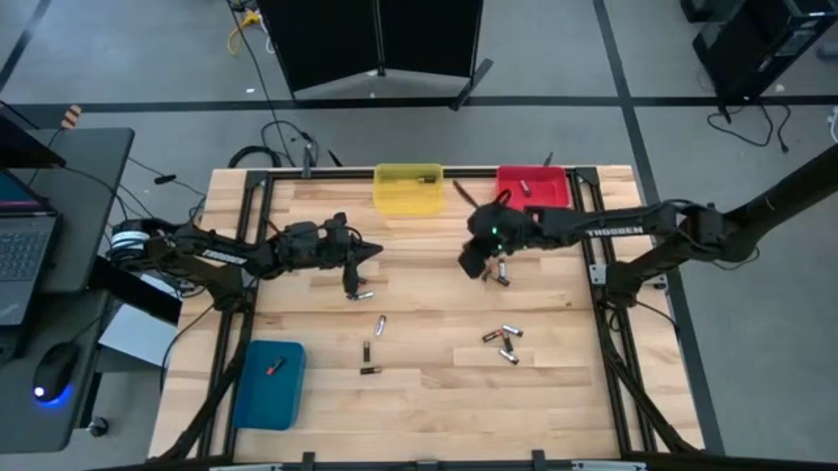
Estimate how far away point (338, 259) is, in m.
0.912
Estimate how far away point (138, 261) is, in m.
0.674
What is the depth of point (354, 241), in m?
0.930
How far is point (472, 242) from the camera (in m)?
0.922
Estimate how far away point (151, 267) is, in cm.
70.1
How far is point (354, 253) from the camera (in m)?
0.920
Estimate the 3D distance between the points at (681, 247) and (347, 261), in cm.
63.3
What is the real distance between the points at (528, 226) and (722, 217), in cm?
31.2
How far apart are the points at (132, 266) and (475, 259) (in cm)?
62.1
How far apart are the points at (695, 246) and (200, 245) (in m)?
0.828
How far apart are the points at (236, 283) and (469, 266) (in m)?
0.507
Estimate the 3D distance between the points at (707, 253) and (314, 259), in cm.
73.2
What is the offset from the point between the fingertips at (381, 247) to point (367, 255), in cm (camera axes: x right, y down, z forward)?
-3.1, 1.7, -1.7
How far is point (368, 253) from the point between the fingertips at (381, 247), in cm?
4.0
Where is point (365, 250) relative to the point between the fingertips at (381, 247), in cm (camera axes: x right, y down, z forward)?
-3.3, 0.5, -2.8
